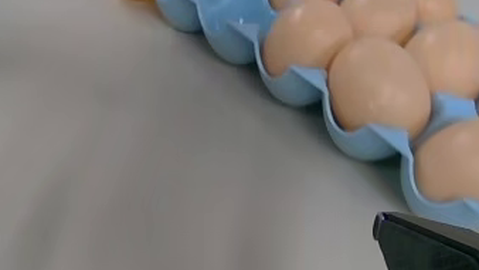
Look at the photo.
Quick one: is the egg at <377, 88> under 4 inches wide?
Yes.

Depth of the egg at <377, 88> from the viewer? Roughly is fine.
25 centimeters.

